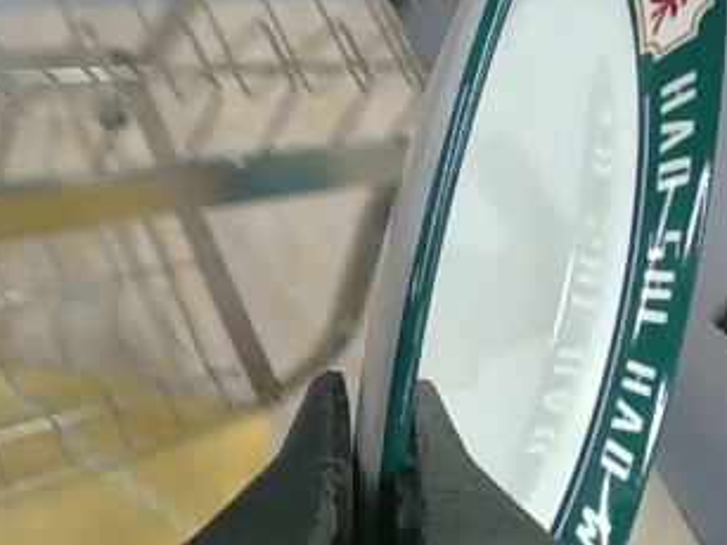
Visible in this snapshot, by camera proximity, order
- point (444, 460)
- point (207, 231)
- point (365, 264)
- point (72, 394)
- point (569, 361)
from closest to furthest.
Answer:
point (444, 460), point (569, 361), point (365, 264), point (72, 394), point (207, 231)

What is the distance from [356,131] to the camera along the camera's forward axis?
34.45 inches

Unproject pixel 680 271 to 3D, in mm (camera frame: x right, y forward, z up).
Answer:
(89, 257, 0)

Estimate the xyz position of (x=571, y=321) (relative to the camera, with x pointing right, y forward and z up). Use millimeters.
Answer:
(53, 235, -12)

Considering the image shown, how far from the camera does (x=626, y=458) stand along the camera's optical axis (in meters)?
0.253

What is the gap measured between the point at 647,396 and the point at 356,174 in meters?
0.132

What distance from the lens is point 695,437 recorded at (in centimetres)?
92.2

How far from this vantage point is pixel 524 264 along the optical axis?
0.207m

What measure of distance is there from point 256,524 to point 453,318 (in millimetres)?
101

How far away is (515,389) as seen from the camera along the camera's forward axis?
21.8 centimetres

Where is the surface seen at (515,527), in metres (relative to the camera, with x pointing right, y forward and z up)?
(0.014, 0.087, -0.024)

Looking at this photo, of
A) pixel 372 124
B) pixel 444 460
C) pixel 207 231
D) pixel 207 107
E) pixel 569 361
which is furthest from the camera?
pixel 372 124

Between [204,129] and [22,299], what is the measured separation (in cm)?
22.8

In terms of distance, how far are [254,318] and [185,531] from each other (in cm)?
18.8

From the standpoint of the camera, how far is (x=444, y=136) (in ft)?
0.354

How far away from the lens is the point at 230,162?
28.6cm

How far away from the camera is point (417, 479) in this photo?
0.329ft

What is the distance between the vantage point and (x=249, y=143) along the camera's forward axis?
31.51 inches

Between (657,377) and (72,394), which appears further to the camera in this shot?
(72,394)

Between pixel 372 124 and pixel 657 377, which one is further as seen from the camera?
pixel 372 124

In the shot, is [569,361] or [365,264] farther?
[365,264]

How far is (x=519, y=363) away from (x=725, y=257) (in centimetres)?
70.8
